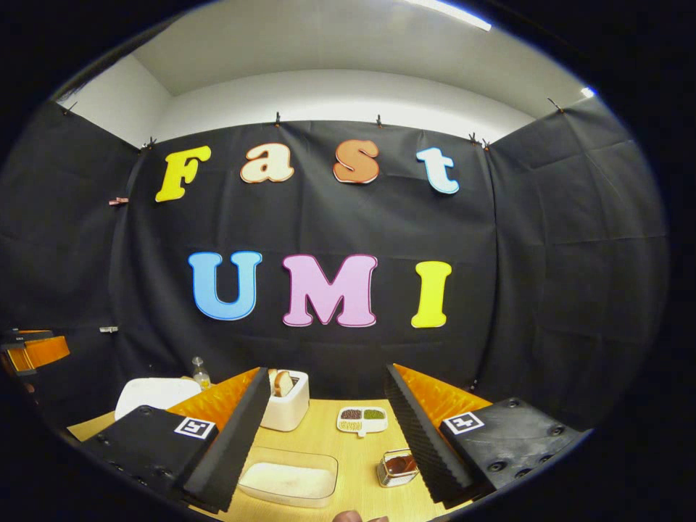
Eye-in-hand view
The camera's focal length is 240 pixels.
the small bottle at 198,371 depth from viewpoint: 23.4 inches
depth separation the spot at 172,224 to the spot at 359,115: 9.3 inches
estimated depth of the white toaster at 287,407: 19.8 inches
the cooker at 156,394 z-depth: 14.4 inches
foreground pick, the spot at 292,133 vs the spot at 364,409: the spot at 364,409
sensor-to-spot at 236,164 distance: 33.9 inches
Euclidean the white toaster at 287,407–the spot at 350,403: 11.7 inches
the spot at 271,134 depth: 35.5 inches
